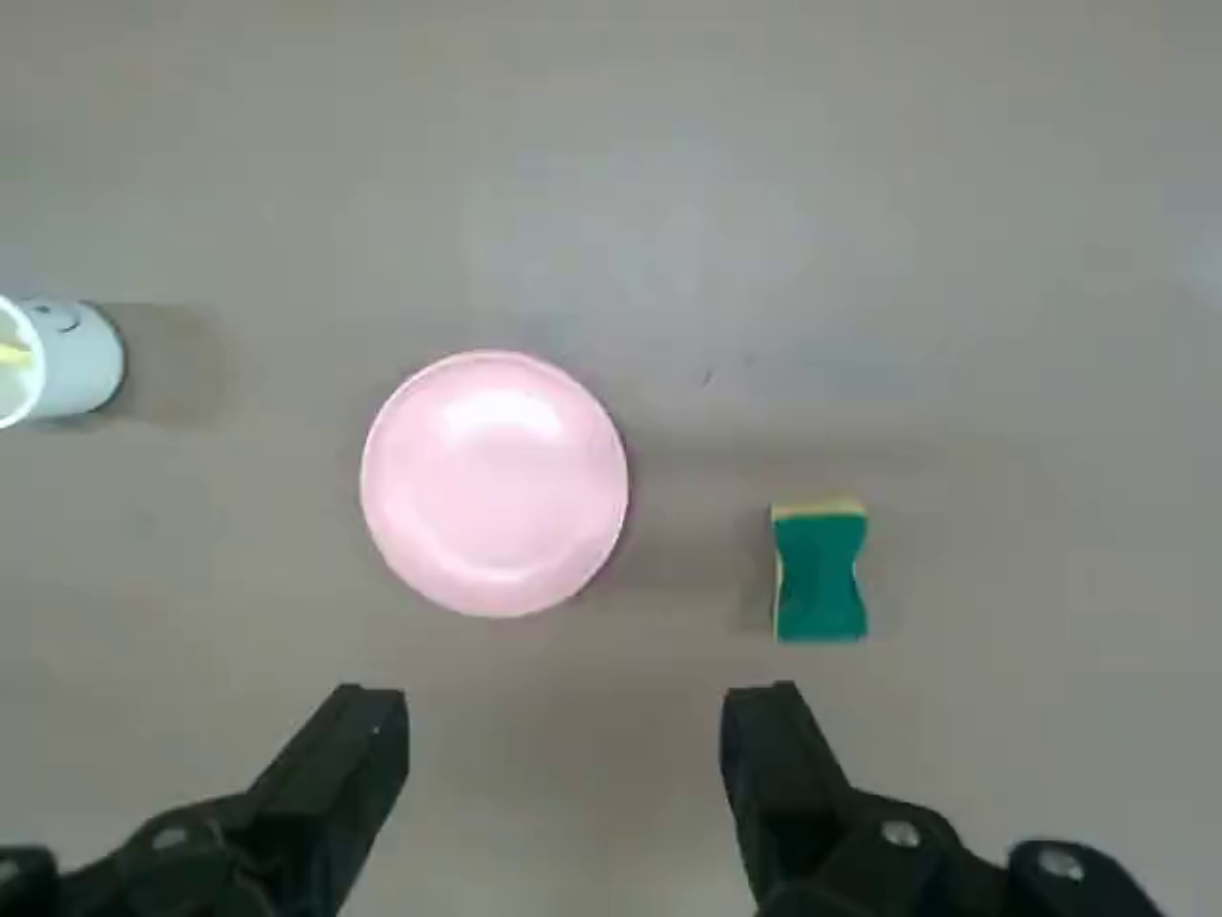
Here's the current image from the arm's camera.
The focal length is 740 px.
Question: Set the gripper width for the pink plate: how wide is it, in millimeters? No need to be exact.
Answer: 199 millimeters

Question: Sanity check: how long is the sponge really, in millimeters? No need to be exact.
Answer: 105 millimeters

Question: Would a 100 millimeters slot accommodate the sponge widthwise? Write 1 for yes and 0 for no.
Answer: 1

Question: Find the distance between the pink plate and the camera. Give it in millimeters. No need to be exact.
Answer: 564 millimeters

